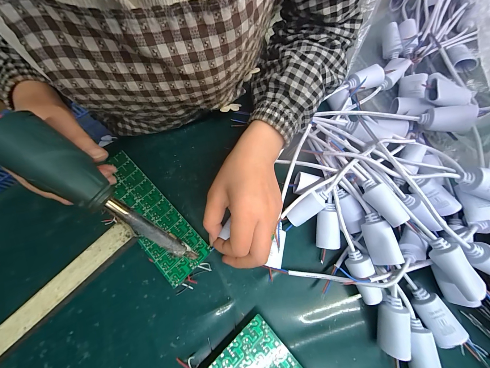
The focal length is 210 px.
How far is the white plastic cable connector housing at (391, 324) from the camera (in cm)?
20.8
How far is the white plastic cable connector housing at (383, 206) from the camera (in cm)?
21.8
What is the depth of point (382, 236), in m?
0.209
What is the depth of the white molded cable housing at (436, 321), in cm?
21.7
